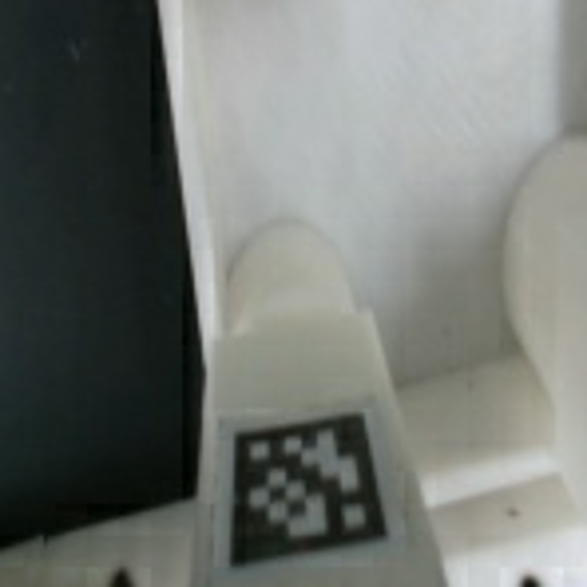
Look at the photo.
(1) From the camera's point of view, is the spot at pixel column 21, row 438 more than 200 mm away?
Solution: no
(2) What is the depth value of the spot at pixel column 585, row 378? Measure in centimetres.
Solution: 11.9 cm
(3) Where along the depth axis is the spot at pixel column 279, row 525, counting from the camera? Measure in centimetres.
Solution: 8.6 cm
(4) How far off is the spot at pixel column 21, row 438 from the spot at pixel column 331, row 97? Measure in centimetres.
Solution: 8.9 cm
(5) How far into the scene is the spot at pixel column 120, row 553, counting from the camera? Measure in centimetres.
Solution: 15.3 cm
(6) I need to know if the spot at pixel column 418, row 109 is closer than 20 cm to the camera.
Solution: yes
